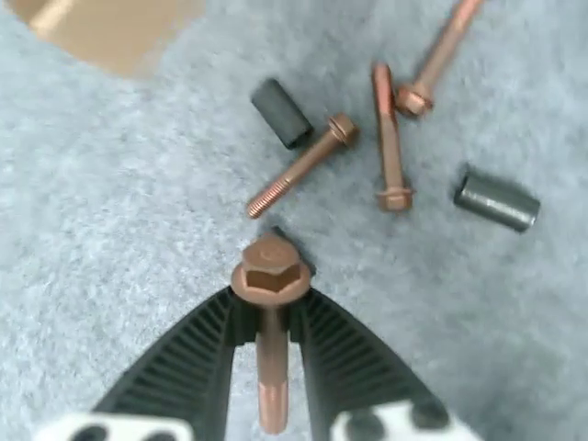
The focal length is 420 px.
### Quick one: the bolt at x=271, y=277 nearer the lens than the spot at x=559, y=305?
yes

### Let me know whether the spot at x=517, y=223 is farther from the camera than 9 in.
no

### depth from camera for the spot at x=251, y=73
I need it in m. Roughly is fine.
It's roughly 0.19 m from the lens.

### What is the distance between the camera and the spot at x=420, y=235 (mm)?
Approximately 200 mm.

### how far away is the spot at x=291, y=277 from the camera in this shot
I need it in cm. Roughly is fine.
Roughly 11 cm from the viewpoint.

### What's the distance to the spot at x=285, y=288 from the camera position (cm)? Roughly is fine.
It's roughly 11 cm from the lens.

